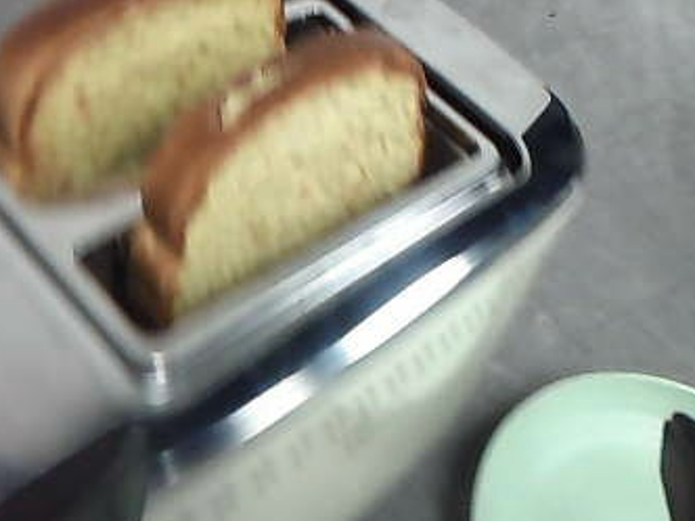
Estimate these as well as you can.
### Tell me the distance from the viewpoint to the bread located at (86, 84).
0.275 m

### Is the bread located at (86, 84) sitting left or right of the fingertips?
Left

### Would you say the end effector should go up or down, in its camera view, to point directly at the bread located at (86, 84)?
Up

